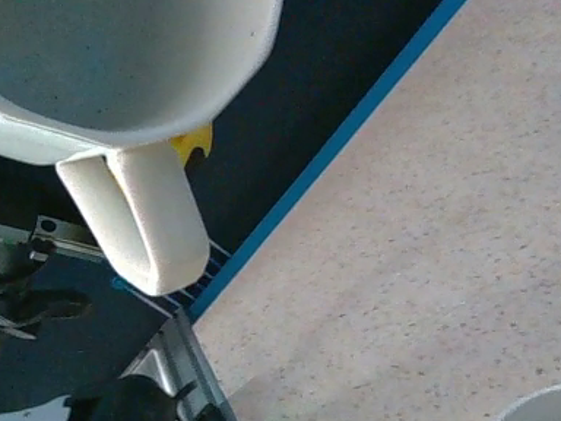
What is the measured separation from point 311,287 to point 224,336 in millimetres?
126

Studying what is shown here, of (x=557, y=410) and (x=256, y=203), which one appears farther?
(x=256, y=203)

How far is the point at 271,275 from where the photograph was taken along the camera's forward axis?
622 millimetres

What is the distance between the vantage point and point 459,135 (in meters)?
0.539

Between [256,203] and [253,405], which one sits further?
[256,203]

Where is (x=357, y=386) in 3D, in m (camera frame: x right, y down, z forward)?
(0.058, 0.134, 0.431)

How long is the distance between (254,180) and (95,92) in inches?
23.09

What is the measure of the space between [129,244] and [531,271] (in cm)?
31.4

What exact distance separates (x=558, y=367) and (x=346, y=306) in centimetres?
19.5

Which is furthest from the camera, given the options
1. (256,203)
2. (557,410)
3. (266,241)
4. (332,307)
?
(256,203)

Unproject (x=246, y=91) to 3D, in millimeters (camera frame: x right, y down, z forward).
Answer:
(-42, -141, 694)

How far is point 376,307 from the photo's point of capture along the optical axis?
47.2cm

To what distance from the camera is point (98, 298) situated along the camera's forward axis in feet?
2.271

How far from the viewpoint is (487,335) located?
381 millimetres

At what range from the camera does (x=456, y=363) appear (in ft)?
1.257

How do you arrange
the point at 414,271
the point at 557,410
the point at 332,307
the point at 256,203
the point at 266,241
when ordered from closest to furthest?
the point at 557,410 → the point at 414,271 → the point at 332,307 → the point at 266,241 → the point at 256,203

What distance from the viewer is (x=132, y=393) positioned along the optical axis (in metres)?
0.393

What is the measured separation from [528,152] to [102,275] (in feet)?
1.583

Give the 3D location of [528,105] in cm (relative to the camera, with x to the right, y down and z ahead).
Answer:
(20.4, -8.6, 49.7)

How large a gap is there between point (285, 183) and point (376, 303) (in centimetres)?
30.1

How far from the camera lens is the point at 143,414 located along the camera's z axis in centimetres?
38.4

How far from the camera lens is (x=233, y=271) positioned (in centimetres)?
71.5

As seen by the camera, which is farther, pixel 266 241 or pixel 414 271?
pixel 266 241
